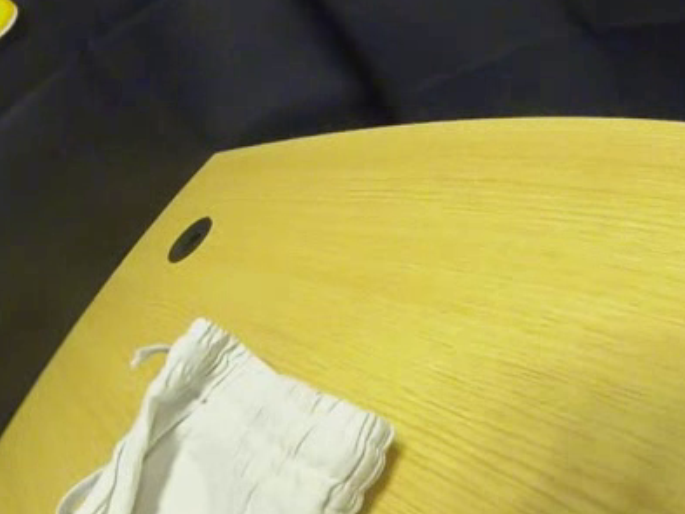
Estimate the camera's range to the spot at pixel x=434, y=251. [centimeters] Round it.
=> about 28 centimeters
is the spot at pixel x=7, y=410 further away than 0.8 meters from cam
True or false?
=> false
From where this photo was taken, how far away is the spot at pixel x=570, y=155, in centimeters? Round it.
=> about 27 centimeters
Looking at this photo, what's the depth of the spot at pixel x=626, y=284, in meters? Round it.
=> about 0.20 meters
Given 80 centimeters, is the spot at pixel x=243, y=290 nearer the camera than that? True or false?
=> true
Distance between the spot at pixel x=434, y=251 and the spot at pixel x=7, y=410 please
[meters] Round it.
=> about 0.45 meters
